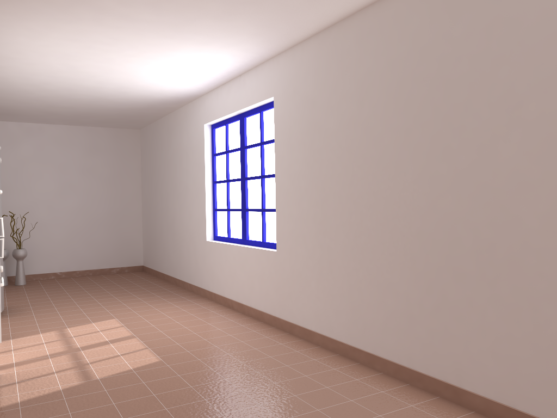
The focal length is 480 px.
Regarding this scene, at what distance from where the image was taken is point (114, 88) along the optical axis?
216 inches

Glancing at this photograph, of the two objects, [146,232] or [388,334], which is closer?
[388,334]

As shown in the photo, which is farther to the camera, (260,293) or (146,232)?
(146,232)

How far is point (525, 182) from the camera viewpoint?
236cm

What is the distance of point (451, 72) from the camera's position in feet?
8.94

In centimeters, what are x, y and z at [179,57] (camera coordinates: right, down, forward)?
(-90, -138, 439)

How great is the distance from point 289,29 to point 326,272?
1.91 meters

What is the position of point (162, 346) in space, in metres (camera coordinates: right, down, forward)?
(-0.95, 1.13, 3.96)

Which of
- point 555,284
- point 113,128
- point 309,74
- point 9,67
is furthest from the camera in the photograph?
point 113,128

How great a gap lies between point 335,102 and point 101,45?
6.63 feet

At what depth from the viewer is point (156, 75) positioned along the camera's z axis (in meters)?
4.97

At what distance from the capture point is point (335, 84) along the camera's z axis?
3646 millimetres

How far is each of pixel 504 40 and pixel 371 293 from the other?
1770mm

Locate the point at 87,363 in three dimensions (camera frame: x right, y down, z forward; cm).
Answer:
(-140, 114, 355)

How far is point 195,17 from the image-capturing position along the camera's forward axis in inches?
136

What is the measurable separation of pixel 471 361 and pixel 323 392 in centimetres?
89

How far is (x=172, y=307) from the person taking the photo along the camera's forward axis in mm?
5470

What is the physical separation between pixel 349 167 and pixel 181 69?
2.21m

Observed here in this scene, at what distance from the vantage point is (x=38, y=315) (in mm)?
5155

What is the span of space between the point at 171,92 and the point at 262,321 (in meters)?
2.92

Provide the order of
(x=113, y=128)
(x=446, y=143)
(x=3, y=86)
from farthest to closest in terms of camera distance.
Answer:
(x=113, y=128), (x=3, y=86), (x=446, y=143)

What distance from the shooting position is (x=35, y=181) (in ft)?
25.2

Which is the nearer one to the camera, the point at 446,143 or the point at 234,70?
the point at 446,143
